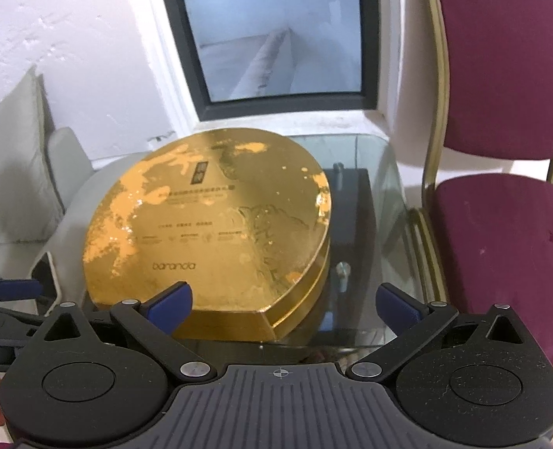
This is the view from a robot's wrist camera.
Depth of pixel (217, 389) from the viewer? 5.2 cm
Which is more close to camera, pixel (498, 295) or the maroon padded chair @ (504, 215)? Pixel (498, 295)
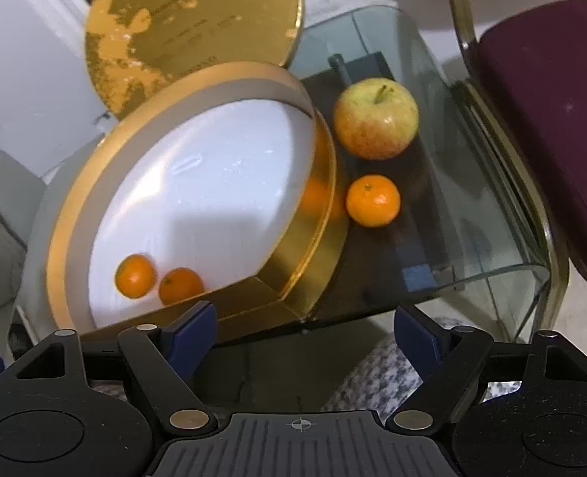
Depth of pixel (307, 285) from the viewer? 29.8 cm
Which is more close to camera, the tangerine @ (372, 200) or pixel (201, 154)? The tangerine @ (372, 200)
